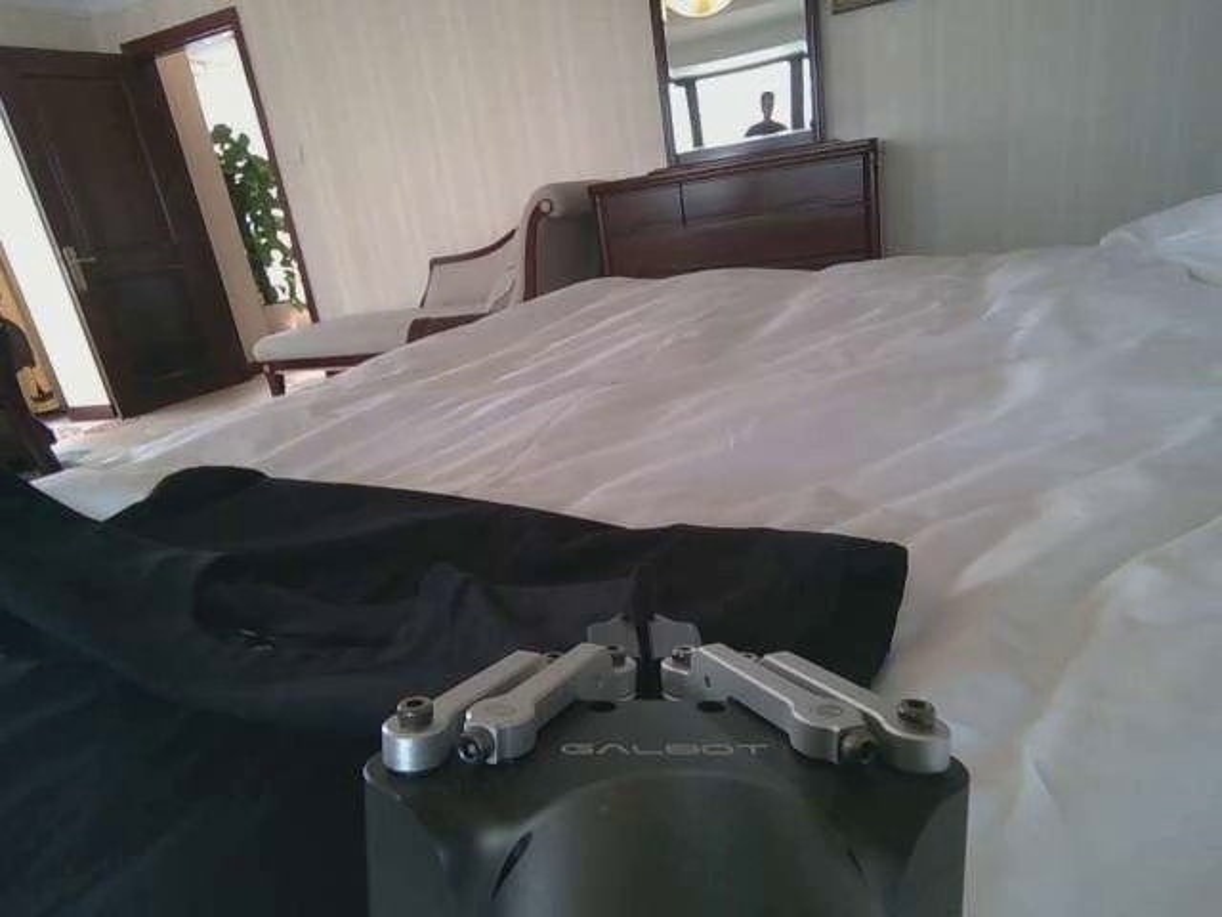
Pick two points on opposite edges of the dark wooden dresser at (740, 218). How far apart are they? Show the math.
Actual size ≈ 112.3 cm
Endpoints: (602, 241), (877, 197)
Size in the image = √((877 - 602)² + (241 - 197)²) = 278 px
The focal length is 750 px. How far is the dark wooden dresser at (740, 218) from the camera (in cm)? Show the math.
Depth = focal length · actual size / size in the image = 750 · 112.3 / 278 = 303.0 cm
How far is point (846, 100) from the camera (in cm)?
313.5
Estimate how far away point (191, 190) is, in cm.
471.3
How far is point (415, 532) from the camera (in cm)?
47.7
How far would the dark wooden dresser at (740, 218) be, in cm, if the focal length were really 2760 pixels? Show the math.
Depth = focal length · actual size / size in the image = 2760 · 112.3 / 278 = 1114.9 cm
